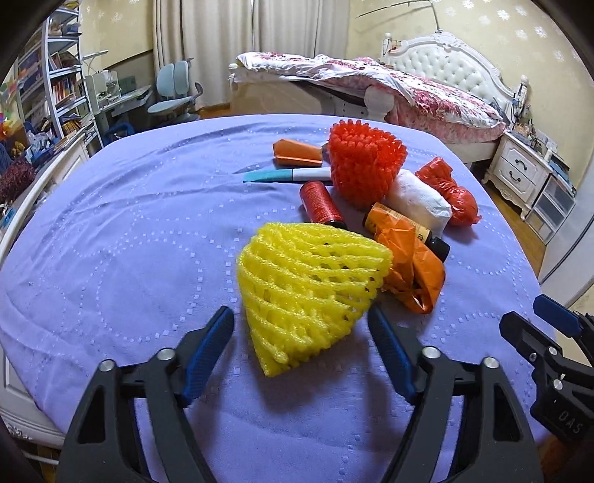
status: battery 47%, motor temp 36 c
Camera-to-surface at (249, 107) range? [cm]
150.2 cm
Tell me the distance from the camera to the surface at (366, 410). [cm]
9.3 cm
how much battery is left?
47%
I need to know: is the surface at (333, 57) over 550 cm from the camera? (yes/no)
No
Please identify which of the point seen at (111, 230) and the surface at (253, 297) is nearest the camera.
The surface at (253, 297)
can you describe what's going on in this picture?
a black gripper with blue pads is reaching over a cloth-covered table, with a piece of yellow foam netting between its fingers. behind that is a small pile of things, including red netting, crumpled orange and red plastic, and a knife with a white and teal handle. a bed, a desk chair and a shelf full of books are in the background.
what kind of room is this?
a bedroom
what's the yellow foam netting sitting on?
it's on the table, on top of the purple-blue cloth.
